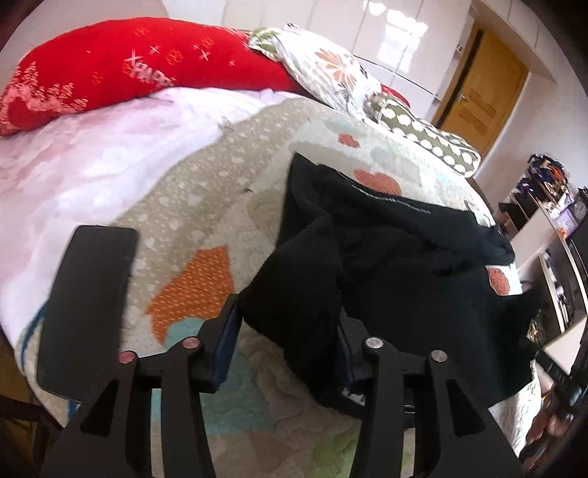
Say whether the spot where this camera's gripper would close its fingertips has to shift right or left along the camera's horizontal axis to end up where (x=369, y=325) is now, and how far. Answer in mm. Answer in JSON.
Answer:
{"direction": "right", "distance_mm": 67}

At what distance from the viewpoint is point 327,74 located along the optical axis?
47.9 cm

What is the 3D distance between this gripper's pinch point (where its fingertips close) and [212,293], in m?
0.06

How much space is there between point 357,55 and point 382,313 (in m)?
2.12

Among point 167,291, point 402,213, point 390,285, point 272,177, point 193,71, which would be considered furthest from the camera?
point 193,71

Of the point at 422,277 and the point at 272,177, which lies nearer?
the point at 422,277

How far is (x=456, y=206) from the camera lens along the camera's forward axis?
1.250ft

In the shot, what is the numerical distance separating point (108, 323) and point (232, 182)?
19.4 centimetres

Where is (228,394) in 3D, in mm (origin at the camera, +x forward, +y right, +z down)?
(119, -35, 99)

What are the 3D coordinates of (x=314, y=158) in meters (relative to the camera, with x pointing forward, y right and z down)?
(0.337, 0.050, -0.129)

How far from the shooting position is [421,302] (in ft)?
0.57

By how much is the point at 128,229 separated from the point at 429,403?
23.8 cm

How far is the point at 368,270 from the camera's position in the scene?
18.8cm

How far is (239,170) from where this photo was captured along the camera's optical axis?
10.65 inches

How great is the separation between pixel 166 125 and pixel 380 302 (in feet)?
1.36

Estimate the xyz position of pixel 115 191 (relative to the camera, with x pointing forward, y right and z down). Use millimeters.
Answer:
(206, -193, -57)

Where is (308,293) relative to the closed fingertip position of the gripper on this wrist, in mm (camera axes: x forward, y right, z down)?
(-27, 12, -10)

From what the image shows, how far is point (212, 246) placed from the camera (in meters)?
0.19

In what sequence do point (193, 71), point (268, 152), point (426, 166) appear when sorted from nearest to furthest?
point (268, 152)
point (193, 71)
point (426, 166)

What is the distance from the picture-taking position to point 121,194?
0.21 metres

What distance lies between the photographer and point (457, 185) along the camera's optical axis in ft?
1.58

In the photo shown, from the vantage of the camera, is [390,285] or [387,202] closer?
[390,285]

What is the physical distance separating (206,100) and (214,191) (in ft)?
1.07

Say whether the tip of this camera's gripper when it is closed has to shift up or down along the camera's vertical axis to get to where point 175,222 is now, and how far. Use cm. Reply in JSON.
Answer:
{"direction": "up", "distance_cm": 5.2}

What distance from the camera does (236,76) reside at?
18.56 inches

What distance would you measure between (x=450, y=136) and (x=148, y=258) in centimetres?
88.4

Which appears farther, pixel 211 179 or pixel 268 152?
pixel 268 152
